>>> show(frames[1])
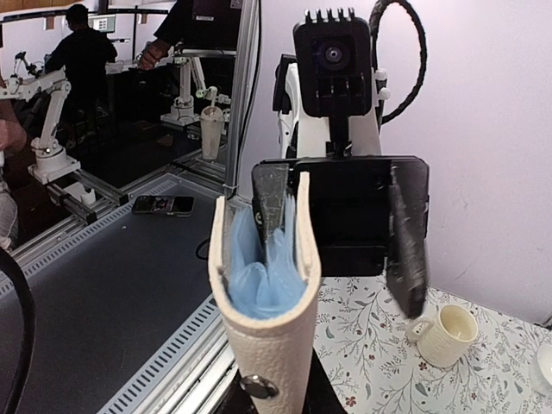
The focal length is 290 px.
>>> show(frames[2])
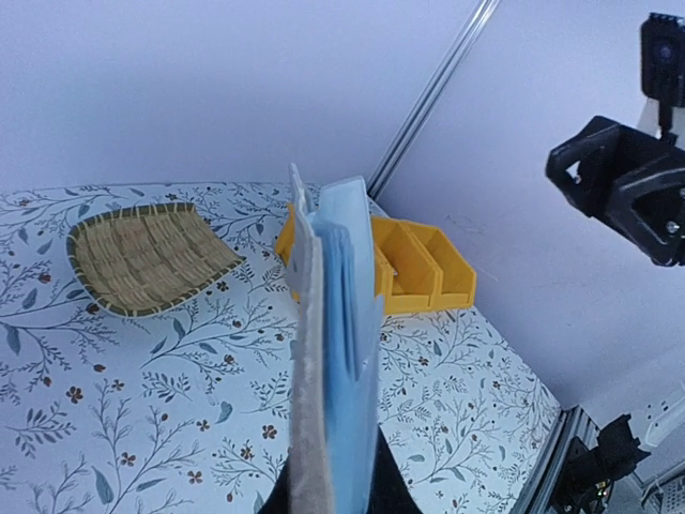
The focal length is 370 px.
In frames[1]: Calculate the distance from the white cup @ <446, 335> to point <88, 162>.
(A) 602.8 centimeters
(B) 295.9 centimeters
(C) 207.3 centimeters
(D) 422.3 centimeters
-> B
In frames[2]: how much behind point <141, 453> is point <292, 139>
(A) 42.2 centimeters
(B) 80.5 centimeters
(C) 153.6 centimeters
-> A
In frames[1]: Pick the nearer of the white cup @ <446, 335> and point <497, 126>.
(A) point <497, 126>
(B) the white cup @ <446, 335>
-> B
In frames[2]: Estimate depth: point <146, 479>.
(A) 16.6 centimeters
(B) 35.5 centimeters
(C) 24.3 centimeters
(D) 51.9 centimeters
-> C
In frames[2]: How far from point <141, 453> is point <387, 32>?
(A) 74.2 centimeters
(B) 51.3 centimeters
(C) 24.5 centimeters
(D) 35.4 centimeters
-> A
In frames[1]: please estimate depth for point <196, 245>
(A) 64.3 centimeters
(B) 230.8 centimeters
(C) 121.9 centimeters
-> A
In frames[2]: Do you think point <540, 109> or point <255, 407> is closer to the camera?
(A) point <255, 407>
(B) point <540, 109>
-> A
